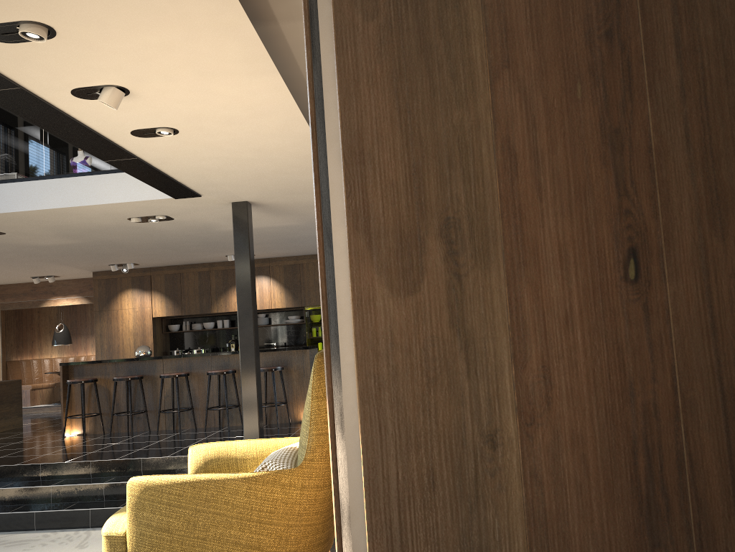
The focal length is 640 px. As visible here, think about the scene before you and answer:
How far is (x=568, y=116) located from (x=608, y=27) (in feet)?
0.63

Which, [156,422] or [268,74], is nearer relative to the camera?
[268,74]

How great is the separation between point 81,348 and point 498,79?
48.8 ft

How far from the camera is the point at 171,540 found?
2.31m

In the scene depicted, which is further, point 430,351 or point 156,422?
point 156,422

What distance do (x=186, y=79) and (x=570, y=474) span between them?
10.8 feet

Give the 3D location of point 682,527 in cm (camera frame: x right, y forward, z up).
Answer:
(58, 117, -45)

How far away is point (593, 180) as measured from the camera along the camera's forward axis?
123 centimetres

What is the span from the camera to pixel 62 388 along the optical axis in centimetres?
895

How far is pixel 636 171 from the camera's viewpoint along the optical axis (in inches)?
48.1

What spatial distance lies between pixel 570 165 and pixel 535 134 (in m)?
0.09

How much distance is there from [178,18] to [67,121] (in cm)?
163

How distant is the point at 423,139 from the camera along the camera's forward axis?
1264mm

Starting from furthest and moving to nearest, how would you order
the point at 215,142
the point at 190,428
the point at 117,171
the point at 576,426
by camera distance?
the point at 190,428 > the point at 117,171 > the point at 215,142 > the point at 576,426

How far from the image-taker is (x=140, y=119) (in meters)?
4.31

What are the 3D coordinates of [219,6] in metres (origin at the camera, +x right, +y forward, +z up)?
(-0.68, 2.94, 1.28)

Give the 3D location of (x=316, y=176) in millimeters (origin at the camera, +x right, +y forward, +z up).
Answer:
(-103, 1291, 219)

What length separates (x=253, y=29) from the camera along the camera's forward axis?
3.17 metres

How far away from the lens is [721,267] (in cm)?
120

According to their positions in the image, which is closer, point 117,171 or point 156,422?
point 117,171

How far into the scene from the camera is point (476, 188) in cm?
125

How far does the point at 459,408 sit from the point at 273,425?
7.72 meters

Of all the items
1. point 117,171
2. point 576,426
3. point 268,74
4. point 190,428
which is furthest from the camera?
point 190,428
